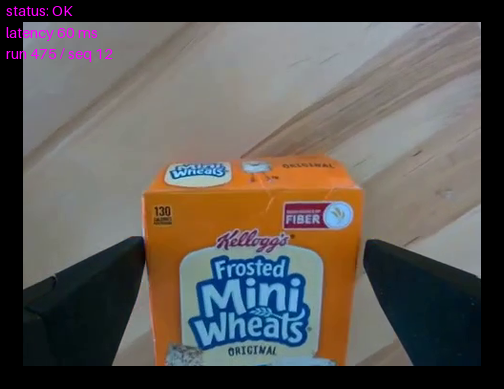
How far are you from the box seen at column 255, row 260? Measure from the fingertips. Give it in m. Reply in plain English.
Distance from the fingertips to the box seen at column 255, row 260: 0.010 m.
